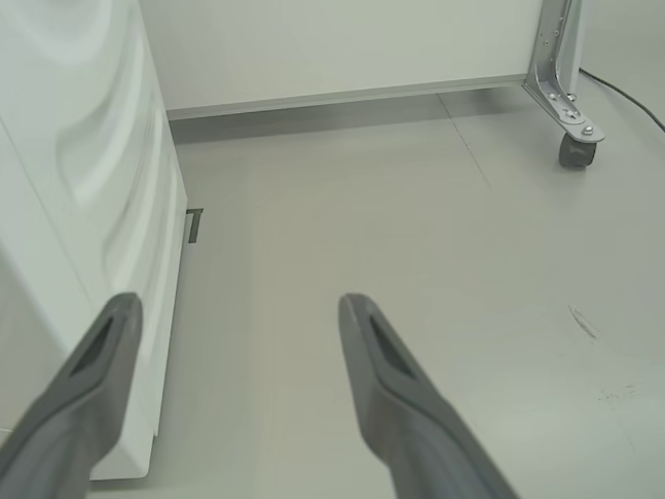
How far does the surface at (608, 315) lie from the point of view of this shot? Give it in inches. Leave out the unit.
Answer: 21.6
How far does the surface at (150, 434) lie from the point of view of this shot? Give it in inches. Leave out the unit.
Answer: 15.4
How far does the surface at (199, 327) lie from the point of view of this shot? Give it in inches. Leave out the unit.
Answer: 20.7
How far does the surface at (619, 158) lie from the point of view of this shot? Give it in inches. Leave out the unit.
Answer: 29.5
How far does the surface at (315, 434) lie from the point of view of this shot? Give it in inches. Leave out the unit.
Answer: 17.3
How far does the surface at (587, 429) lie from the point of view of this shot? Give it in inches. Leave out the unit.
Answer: 17.9
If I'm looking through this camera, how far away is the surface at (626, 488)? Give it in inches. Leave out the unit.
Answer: 16.5
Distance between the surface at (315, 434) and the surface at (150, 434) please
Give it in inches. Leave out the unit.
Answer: 5.5
